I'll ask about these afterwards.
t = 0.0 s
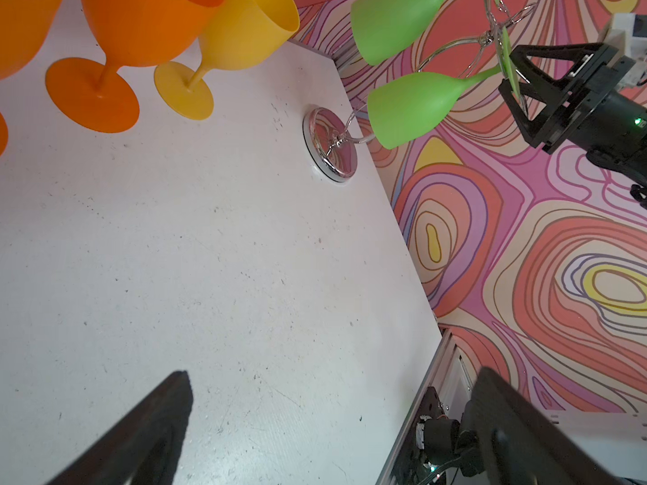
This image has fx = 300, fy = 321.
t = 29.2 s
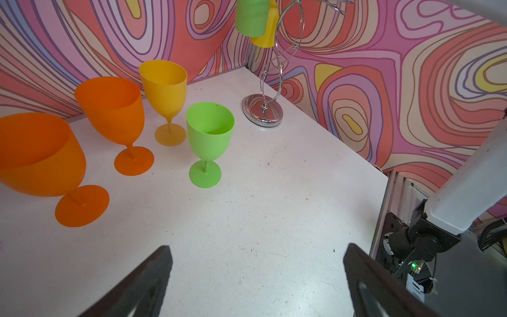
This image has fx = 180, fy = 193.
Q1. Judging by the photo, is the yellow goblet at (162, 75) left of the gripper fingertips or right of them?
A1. left

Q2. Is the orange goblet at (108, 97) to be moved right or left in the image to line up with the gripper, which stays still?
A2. right

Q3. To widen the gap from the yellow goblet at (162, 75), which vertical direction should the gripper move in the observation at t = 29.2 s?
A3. down

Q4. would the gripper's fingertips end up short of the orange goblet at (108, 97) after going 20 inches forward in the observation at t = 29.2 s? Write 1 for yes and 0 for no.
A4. 0

